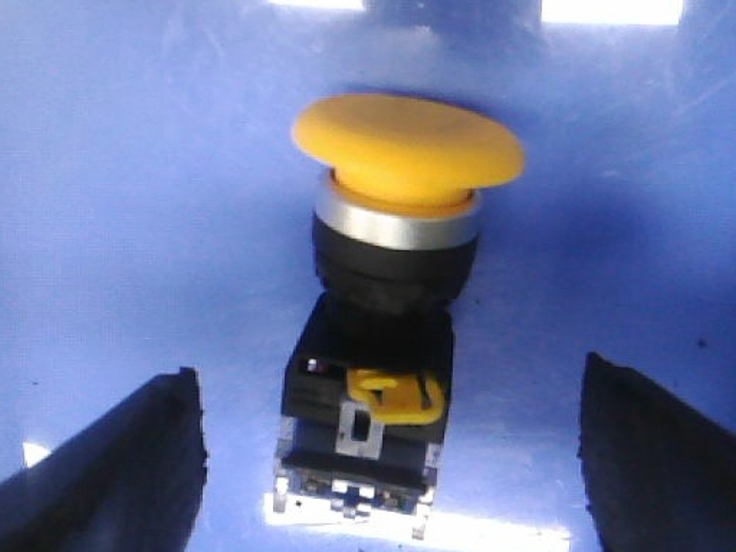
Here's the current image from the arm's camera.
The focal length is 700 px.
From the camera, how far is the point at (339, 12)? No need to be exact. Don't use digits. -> Thirteen centimetres.
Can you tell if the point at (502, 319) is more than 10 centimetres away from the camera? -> Yes.
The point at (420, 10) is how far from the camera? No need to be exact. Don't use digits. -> Thirteen centimetres.
